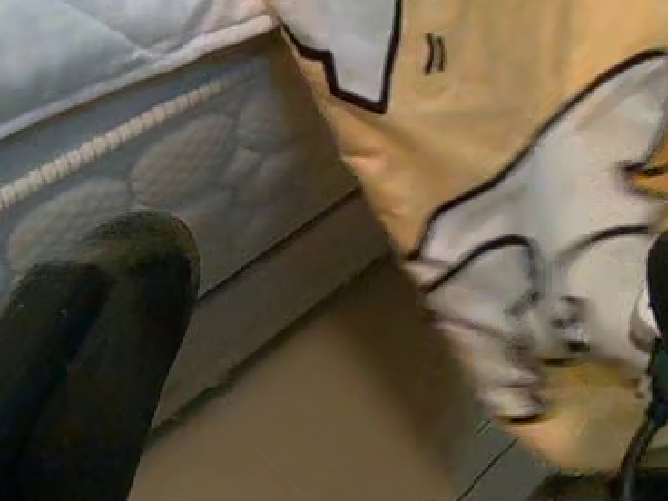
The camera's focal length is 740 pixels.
> How far is the spot at pixel (529,184) from me, looking through this camera?
17.6 inches.
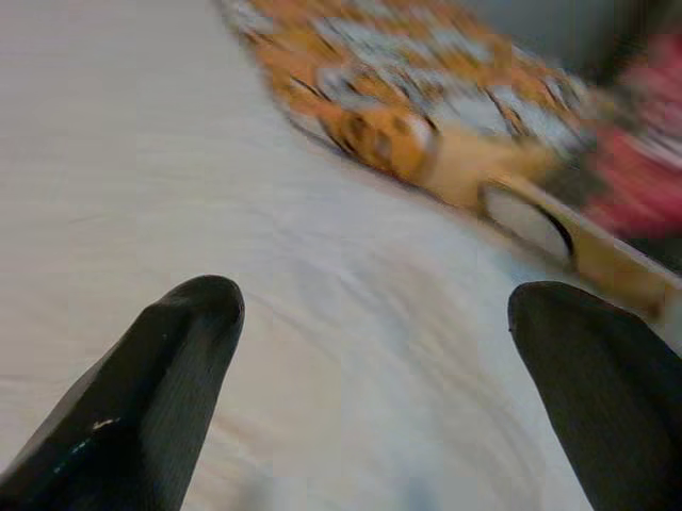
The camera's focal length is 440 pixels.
> How far is the spot at pixel (471,33) from me, looking through this camera?
38.1 inches.
